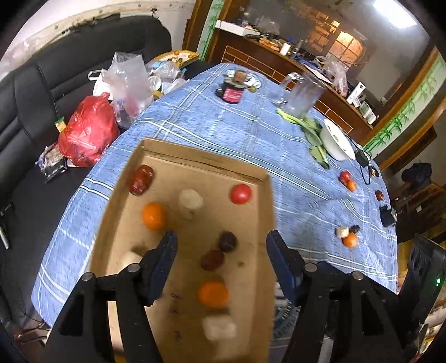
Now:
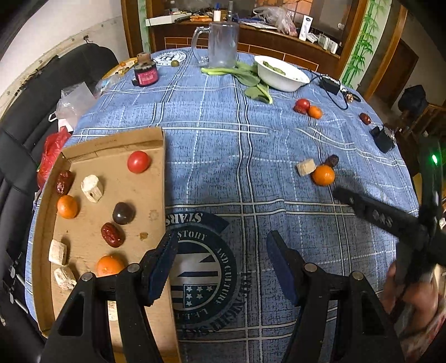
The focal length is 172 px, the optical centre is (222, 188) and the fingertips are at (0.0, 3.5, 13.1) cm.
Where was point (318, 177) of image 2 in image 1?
[346, 241]
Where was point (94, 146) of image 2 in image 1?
[191, 155]
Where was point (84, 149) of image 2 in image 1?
[175, 151]
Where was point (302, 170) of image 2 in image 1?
[339, 233]
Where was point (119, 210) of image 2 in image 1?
[226, 239]
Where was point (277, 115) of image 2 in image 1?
[330, 182]
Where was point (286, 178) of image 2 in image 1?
[330, 236]
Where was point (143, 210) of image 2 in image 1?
[244, 243]
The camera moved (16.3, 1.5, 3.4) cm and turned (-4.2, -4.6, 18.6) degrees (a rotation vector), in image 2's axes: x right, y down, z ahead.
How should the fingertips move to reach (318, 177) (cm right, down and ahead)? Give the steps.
In image 1: (346, 241)
Lens distortion: too large to triangulate
Depth ≈ 22.4 cm
Right of the camera ≈ 14.2 cm
Down from the camera ≈ -1.5 cm
From the fingertips = (right, down, depth) − fingertips = (14.2, -1.5, 22.4) − (0.0, 3.5, 13.1) = (14.2, -5.0, 9.3) cm
Between the fingers? no
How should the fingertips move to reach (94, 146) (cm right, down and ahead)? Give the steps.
In image 1: (191, 155)
Lens distortion: too large to triangulate
Depth ≈ 21.0 cm
Right of the camera ≈ -20.2 cm
Down from the camera ≈ -6.6 cm
From the fingertips = (right, down, depth) − fingertips = (-20.2, -6.6, 21.0) − (0.0, 3.5, 13.1) = (-20.2, -10.1, 7.9) cm
Between the fingers? no
